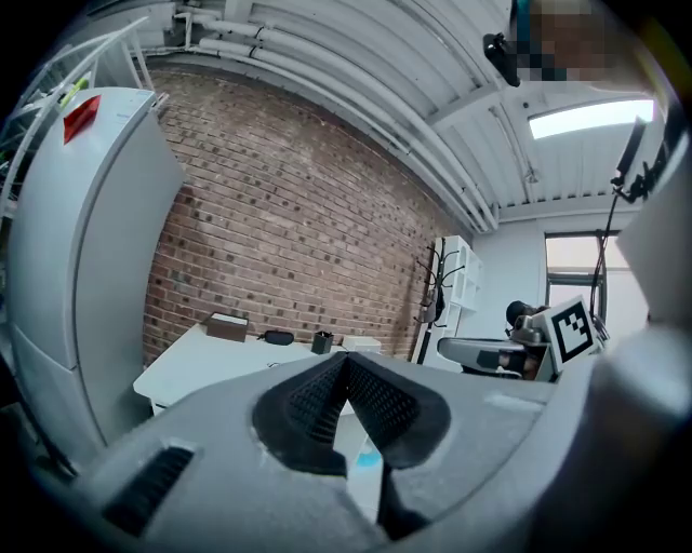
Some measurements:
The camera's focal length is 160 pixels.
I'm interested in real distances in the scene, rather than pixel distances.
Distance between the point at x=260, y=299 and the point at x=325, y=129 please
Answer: My estimate is 1346 millimeters.
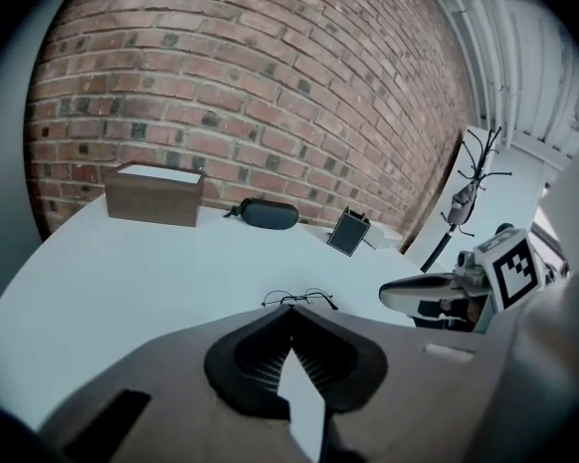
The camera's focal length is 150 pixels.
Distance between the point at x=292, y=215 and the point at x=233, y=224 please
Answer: My estimate is 161 millimeters.
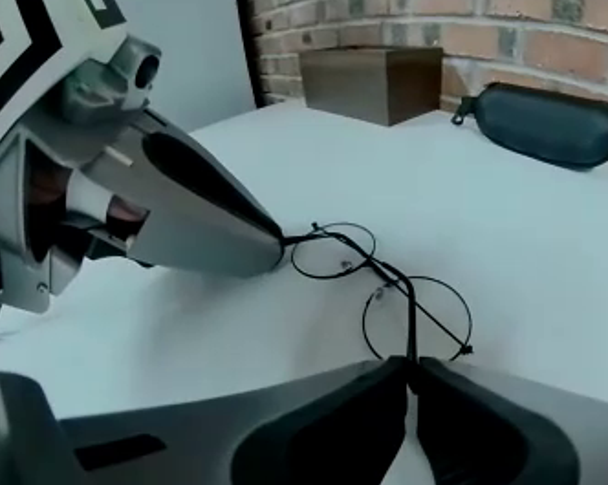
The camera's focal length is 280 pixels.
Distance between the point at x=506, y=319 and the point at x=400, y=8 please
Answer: My estimate is 468 millimeters.
